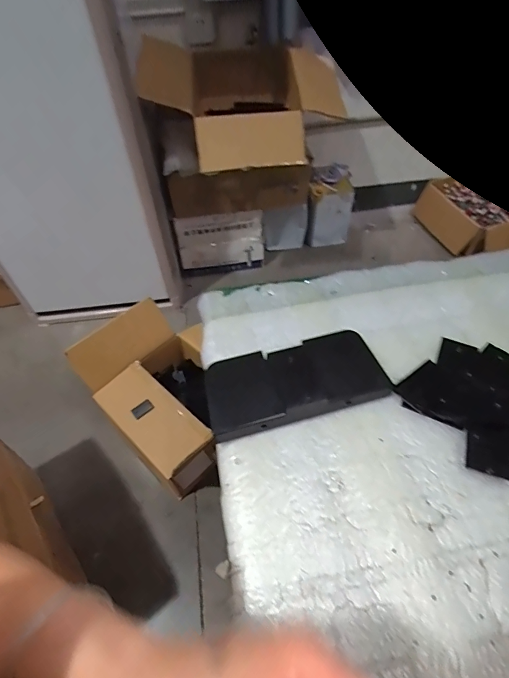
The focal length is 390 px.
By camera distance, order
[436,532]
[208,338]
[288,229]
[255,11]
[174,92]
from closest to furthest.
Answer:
[436,532], [208,338], [174,92], [255,11], [288,229]

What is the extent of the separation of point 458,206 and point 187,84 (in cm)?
116.6

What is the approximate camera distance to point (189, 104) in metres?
1.105

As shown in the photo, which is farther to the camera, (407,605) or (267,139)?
(267,139)

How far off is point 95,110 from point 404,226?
4.304 ft

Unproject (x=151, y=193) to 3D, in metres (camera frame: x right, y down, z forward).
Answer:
(-0.344, -0.487, 1.303)

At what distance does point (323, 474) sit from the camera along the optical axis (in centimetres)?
32.4

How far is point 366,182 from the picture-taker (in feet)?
5.730

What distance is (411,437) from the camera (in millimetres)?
342

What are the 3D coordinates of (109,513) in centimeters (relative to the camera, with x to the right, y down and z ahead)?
(-41.8, 50.2, 112.2)

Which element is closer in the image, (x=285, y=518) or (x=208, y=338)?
(x=285, y=518)

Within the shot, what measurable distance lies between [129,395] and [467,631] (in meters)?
0.989

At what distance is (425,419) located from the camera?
353mm

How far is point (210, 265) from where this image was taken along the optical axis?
1.595 m

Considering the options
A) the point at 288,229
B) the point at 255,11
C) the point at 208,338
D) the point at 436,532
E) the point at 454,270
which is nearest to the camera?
the point at 436,532

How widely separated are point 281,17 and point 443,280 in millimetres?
1106

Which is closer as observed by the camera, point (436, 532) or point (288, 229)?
point (436, 532)

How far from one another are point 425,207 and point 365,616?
5.726 feet

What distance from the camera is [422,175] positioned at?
65.57 inches

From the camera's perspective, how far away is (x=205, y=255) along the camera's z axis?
1577 mm

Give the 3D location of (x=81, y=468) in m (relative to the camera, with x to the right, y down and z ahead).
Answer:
(-0.530, 0.397, 1.194)

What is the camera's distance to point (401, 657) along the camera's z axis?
0.250 meters

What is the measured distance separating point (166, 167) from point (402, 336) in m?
1.093
